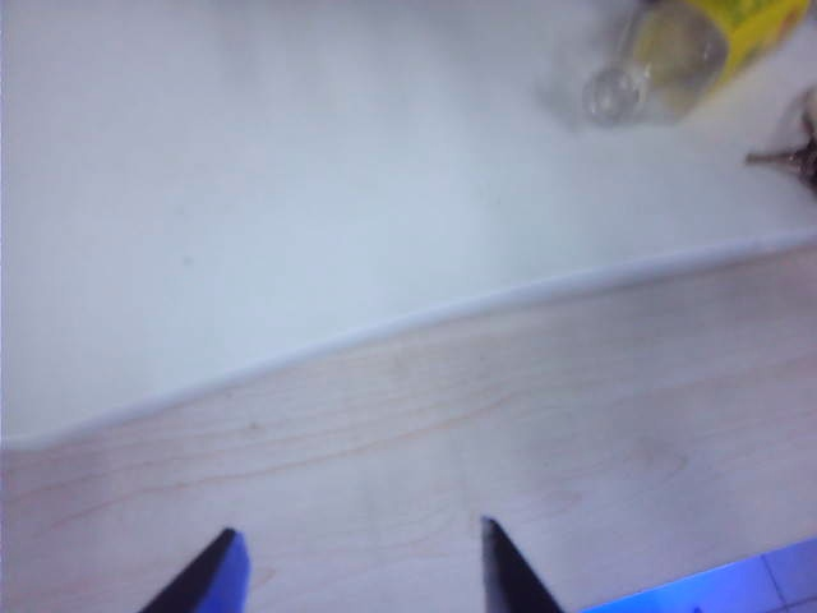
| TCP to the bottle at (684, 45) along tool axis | 0.290 m |
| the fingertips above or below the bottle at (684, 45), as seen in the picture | Below |
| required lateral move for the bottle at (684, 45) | Right |
